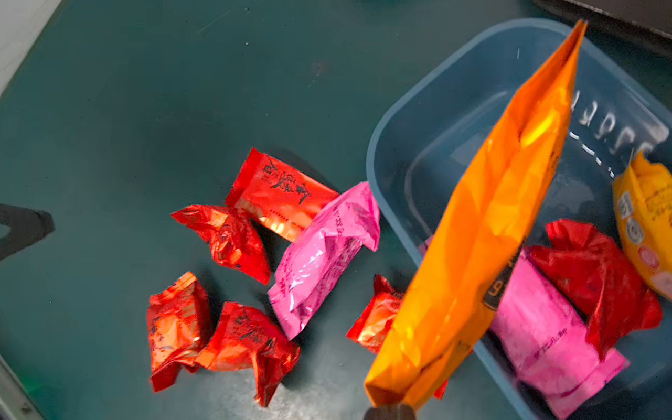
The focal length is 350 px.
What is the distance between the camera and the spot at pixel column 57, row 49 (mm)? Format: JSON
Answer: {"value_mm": 531}
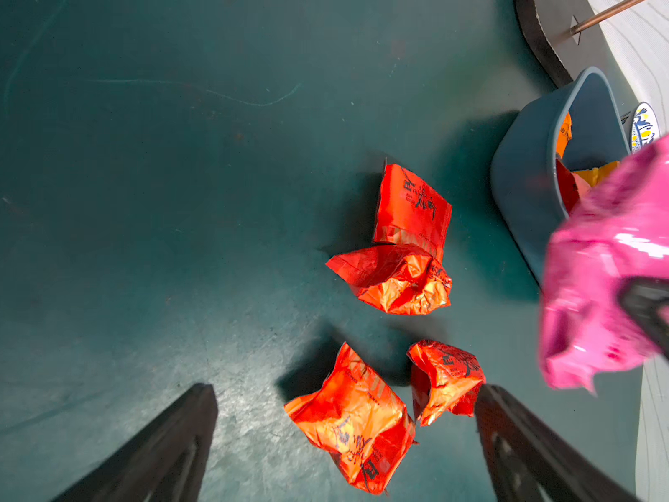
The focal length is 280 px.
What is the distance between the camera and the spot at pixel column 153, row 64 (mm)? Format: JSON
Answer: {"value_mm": 149}
